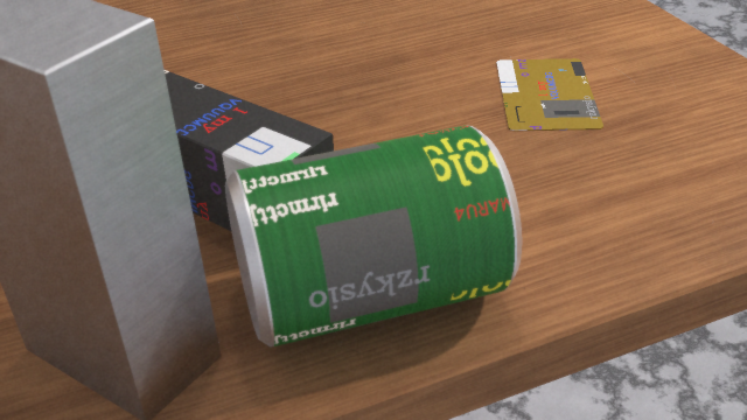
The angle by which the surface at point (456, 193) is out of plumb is 52 deg.
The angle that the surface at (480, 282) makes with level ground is 76 deg.
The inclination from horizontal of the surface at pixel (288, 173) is 4 deg.
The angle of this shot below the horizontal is 37 deg.
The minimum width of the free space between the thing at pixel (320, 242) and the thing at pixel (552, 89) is 101 millimetres.
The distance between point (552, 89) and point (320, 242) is 259 millimetres.
